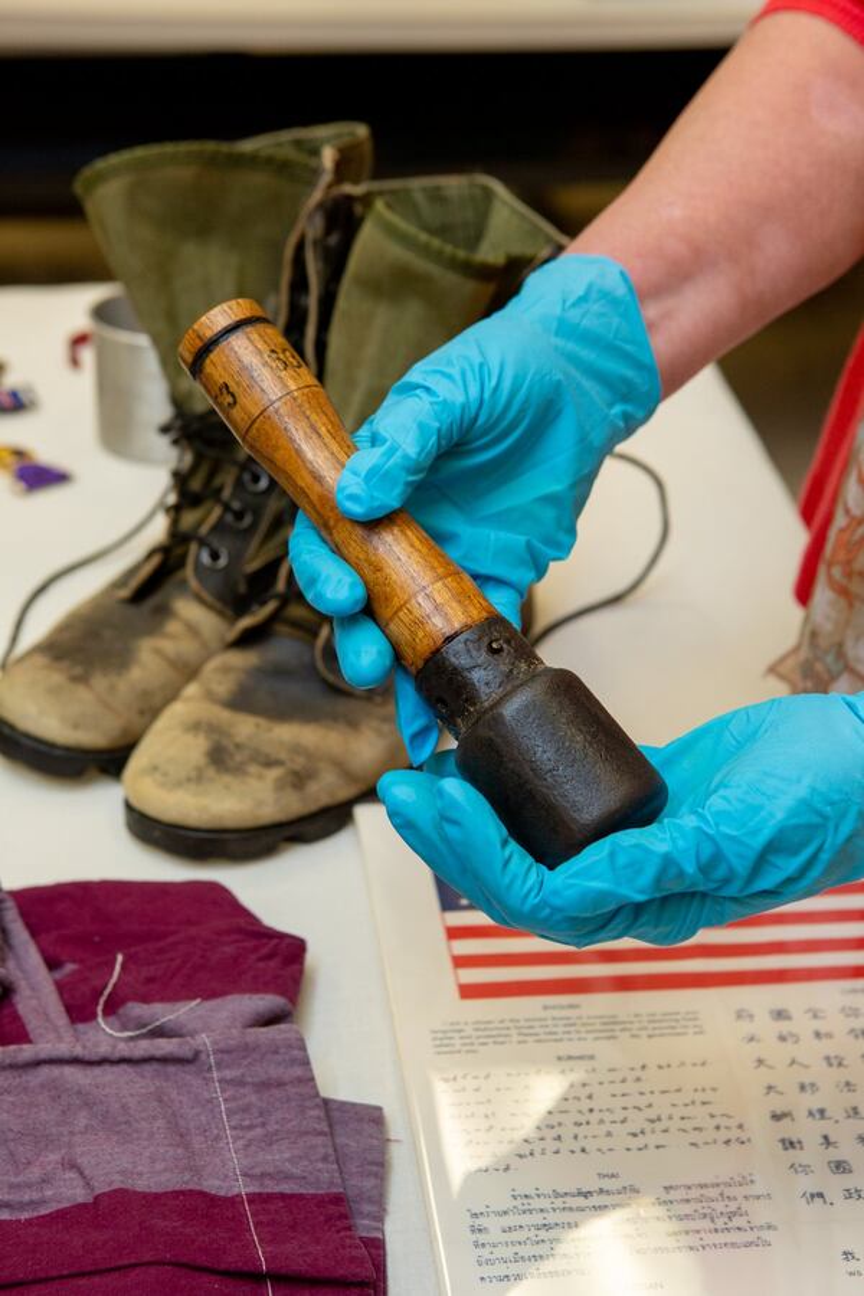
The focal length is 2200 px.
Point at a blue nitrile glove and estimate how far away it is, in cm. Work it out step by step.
Position in the image: (490, 452)
Edge pixels: (343, 668), (624, 271)
Apparent size = √((624 − 343)² + (668 − 271)²) = 486 px
True size ≈ 16.6 cm
Distance from the camera = focal length × true size ÷ apparent size = 2200 × 16.6 ÷ 486 = 75.1 cm
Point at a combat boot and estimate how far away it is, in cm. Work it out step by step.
Position in the image: (280, 655)
Edge pixels: (222, 851), (447, 177)
Apparent size = √((447 − 222)² + (851 − 177)²) = 711 px
True size ≈ 27.2 cm
Distance from the camera = focal length × true size ÷ apparent size = 2200 × 27.2 ÷ 711 = 84.2 cm
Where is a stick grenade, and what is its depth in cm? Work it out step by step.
Position in the image: (435, 611)
Edge pixels: (202, 317), (608, 831)
Apparent size = √((608 − 202)² + (831 − 317)²) = 655 px
True size ≈ 19.7 cm
Distance from the camera = focal length × true size ÷ apparent size = 2200 × 19.7 ÷ 655 = 66.2 cm
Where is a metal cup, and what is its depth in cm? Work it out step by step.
Position in the image: (128, 385)
Edge pixels: (111, 297), (144, 460)
Apparent size = √((144 − 111)² + (460 − 297)²) = 166 px
True size ≈ 8.1 cm
Distance from the camera = focal length × true size ÷ apparent size = 2200 × 8.1 ÷ 166 = 107.3 cm
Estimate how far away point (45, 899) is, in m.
0.757
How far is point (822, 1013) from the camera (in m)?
0.759
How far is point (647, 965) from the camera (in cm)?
77.2
